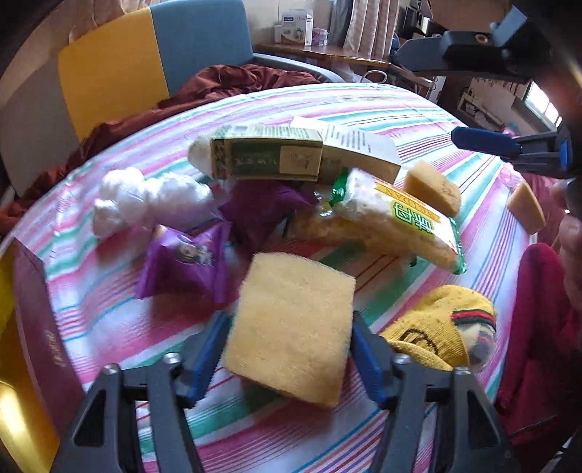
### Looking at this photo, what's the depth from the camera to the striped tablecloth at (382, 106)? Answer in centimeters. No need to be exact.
35 cm

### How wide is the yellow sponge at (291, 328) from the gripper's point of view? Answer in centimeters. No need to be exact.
6 cm

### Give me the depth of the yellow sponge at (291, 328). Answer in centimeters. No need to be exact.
10 cm

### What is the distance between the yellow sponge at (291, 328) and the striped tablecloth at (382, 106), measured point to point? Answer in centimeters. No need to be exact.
46 cm

